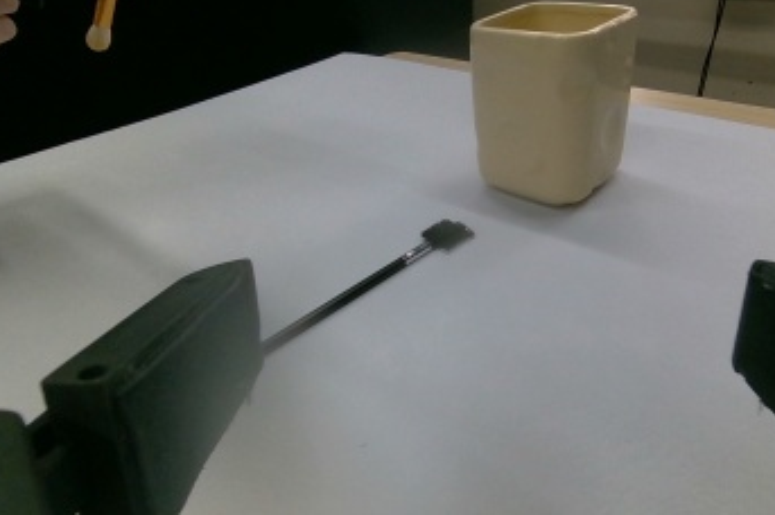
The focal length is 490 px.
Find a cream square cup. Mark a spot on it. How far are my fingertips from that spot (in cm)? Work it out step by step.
Where the fingertips would meet: at (489, 271), depth ≈ 11.2 cm
Cream square cup: at (552, 46), depth ≈ 26.0 cm
Forward = object depth − fingertip depth = 26.0 − 11.2 = 14.8 cm
Right of the fingertips ≈ 4.5 cm
Down from the fingertips ≈ -11.1 cm
Distance = √(forward² + right² + down²) = √(14.8² + 4.5² + (-11.1)²) = 19.0 cm
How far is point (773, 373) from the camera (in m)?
0.083
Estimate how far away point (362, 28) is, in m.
1.134
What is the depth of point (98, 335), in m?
0.260
